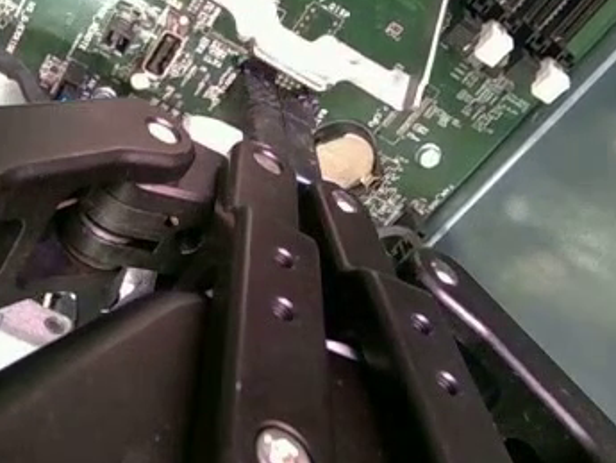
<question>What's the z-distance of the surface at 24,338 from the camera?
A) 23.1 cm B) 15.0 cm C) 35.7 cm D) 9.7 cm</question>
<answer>B</answer>
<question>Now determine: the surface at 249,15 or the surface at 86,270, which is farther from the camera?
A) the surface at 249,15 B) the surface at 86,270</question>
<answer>A</answer>
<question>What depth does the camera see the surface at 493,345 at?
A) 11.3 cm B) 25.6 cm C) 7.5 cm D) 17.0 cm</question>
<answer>A</answer>
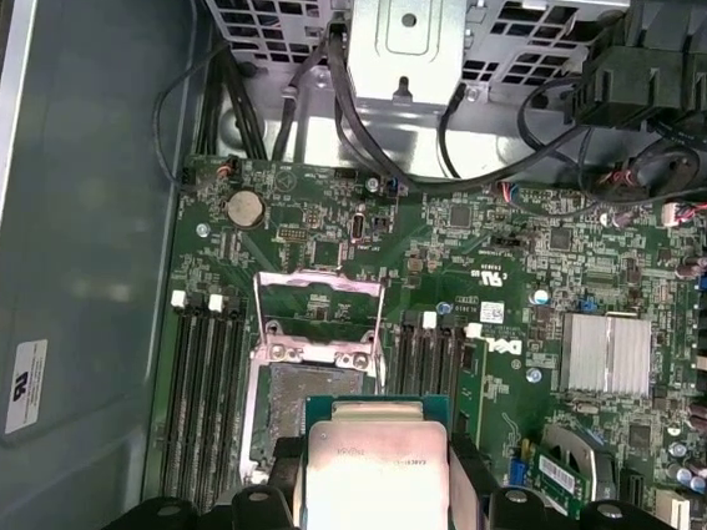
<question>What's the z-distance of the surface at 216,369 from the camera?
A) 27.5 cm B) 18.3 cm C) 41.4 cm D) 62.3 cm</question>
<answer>A</answer>
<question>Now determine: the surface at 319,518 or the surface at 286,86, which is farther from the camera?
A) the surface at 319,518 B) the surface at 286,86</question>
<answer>B</answer>
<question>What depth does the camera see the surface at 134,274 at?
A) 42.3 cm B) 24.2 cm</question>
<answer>B</answer>
